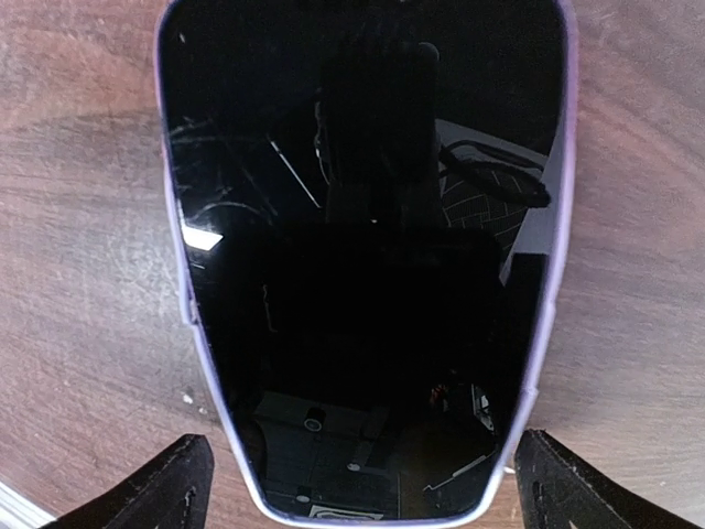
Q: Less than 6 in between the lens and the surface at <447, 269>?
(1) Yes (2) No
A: (1)
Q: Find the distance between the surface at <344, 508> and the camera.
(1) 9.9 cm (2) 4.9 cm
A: (1)
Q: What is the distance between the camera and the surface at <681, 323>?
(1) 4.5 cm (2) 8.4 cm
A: (2)
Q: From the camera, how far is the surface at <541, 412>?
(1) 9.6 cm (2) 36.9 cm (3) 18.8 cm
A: (1)
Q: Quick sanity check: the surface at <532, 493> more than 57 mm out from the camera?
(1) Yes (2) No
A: (1)
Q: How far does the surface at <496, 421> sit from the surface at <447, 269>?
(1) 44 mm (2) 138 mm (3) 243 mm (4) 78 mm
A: (1)
